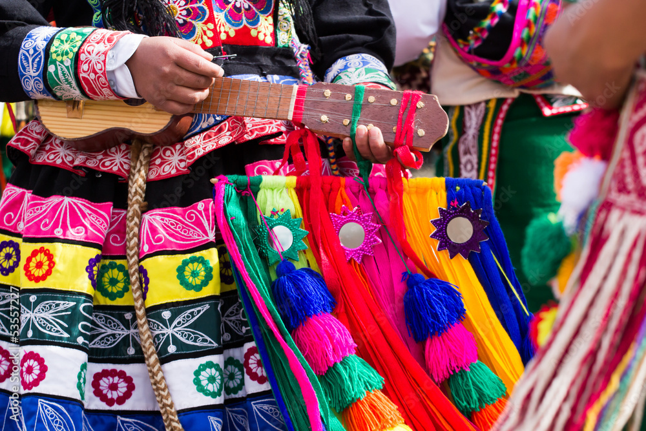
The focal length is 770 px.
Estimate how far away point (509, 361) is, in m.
1.116
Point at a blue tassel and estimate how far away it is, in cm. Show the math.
Position in the image: (300, 294)
Opposite edges: (276, 266), (316, 314)
Size in pixels = sqrt((316 - 276)^2 + (314 - 266)^2) = 62 px
True size ≈ 8.8 cm
Distance from the camera = focal length * true size / size in pixels = 770 * 8.8 / 62 = 109.3 cm
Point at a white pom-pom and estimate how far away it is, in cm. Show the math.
Position in the image: (580, 190)
Opposite edges: (565, 231), (593, 159)
Size in pixels = sqrt((593 - 565)^2 + (231 - 159)^2) = 77 px
True size ≈ 7.7 cm
Distance from the camera = focal length * true size / size in pixels = 770 * 7.7 / 77 = 77.0 cm
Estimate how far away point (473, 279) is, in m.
1.162
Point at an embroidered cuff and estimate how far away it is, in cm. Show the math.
Position in the image: (81, 63)
Opposite edges: (68, 99), (92, 27)
Size in pixels = sqrt((92 - 68)^2 + (99 - 27)^2) = 76 px
True size ≈ 11.5 cm
Distance from the camera = focal length * true size / size in pixels = 770 * 11.5 / 76 = 116.5 cm
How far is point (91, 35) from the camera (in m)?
1.176
